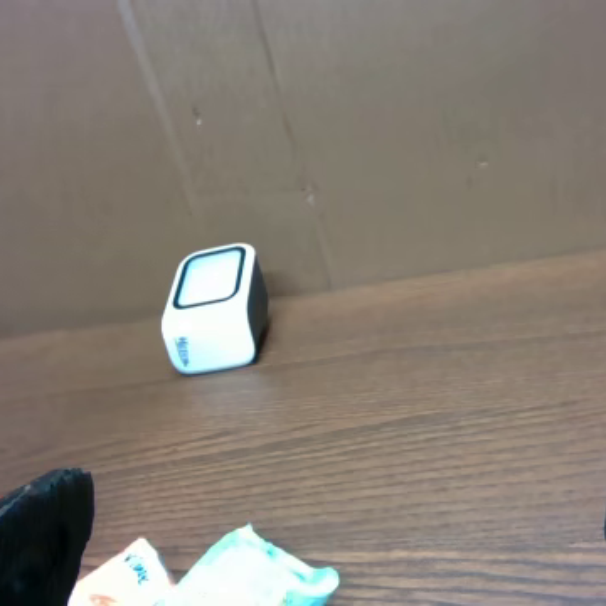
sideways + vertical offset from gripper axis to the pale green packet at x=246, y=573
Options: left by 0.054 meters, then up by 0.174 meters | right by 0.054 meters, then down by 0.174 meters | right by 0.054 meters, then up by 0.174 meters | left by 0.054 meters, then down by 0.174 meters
left by 0.054 meters, then down by 0.174 meters
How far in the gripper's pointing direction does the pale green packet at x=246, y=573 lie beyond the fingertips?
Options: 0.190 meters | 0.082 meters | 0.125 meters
0.125 meters
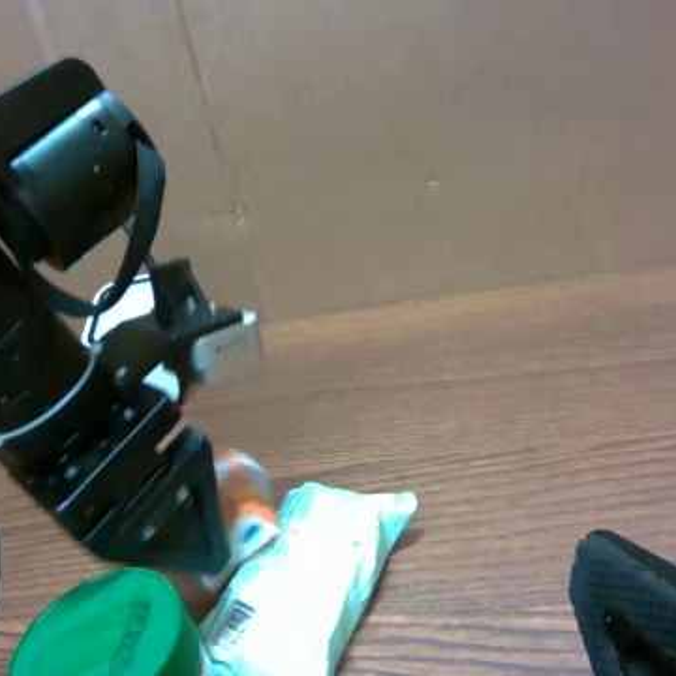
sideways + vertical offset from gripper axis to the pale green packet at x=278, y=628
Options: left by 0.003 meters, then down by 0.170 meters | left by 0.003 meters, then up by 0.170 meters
left by 0.003 meters, then down by 0.170 meters
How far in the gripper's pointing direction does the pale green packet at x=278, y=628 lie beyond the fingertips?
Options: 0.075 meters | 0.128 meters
0.128 meters
